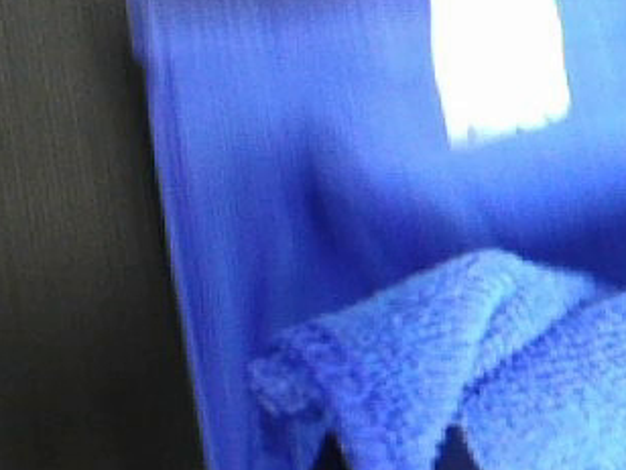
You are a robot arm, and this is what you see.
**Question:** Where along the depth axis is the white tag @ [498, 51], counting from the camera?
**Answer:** 18.9 centimetres

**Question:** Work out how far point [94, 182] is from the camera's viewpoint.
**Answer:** 17.9 centimetres

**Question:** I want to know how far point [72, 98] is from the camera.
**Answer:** 17.8 centimetres

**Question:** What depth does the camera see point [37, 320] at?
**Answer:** 17.7 centimetres

